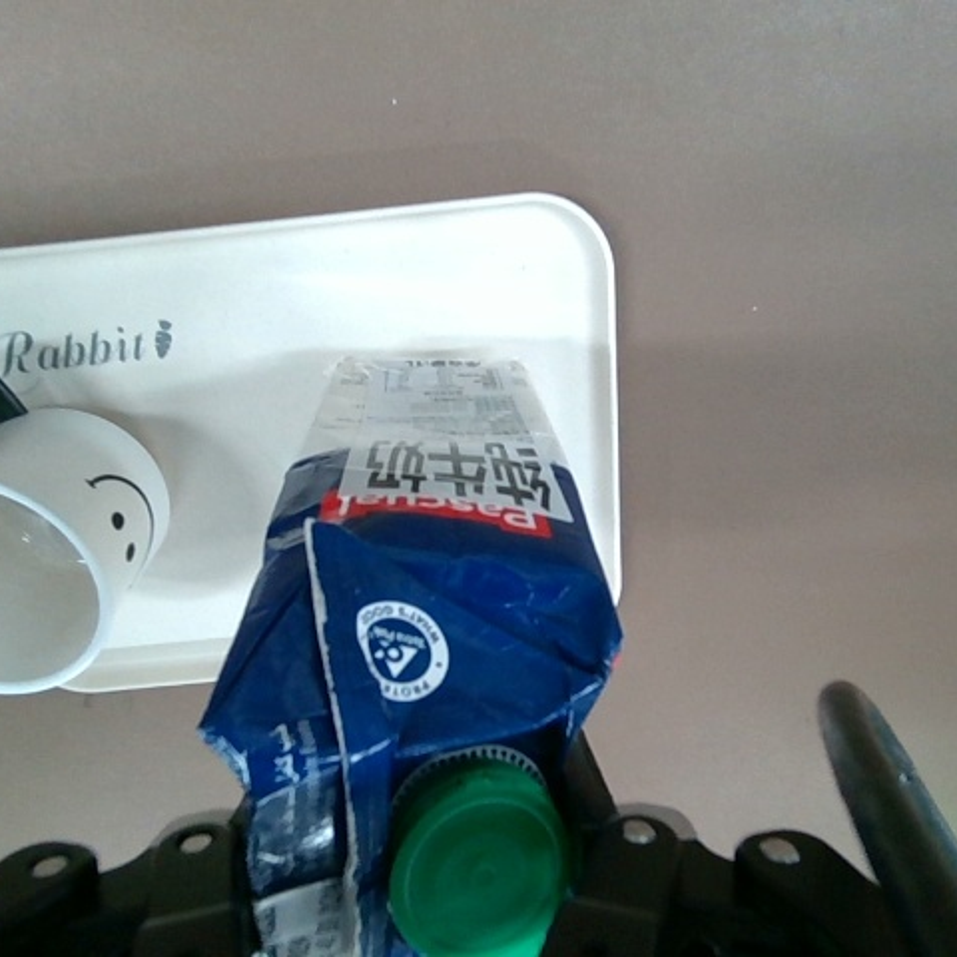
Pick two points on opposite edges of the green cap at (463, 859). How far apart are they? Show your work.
Actual span ≈ 2.8 cm
Endpoints: (393, 859), (569, 859)
Span in pixels = 569 − 393 = 176 px
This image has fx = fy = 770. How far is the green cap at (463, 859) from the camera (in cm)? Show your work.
Depth = focal length × actual span ÷ span in pixels = 770 × 2.8 ÷ 176 = 12.2 cm
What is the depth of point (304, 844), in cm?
11.6
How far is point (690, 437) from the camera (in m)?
0.365
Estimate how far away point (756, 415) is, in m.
0.361
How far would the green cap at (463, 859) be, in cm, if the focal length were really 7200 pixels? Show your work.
Depth = focal length × actual span ÷ span in pixels = 7200 × 2.8 ÷ 176 = 114.5 cm
